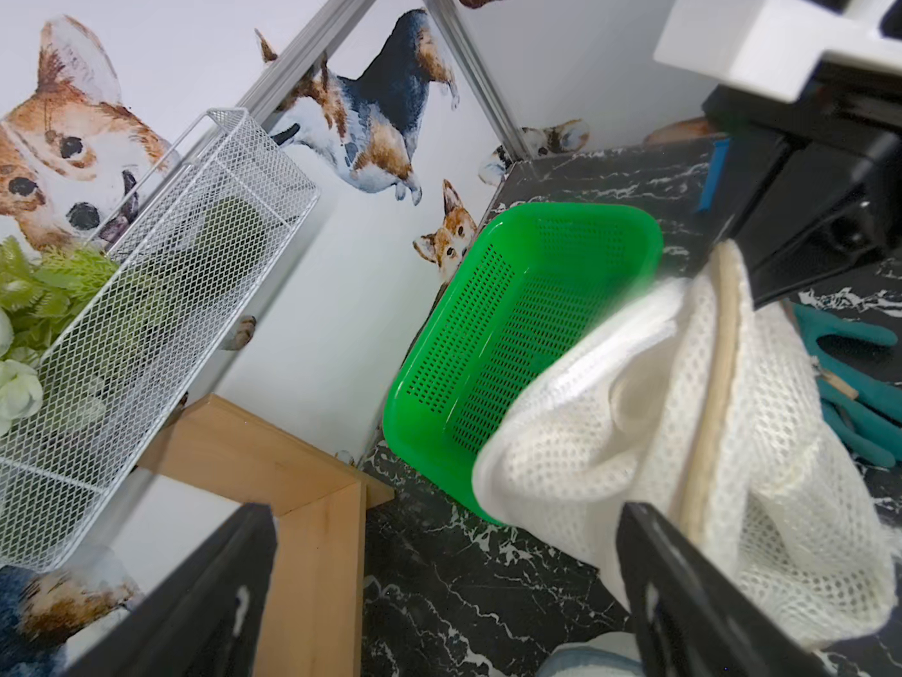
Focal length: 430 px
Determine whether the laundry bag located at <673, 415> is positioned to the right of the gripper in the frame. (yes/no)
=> yes
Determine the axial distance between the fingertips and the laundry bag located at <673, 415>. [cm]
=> approx. 5 centimetres
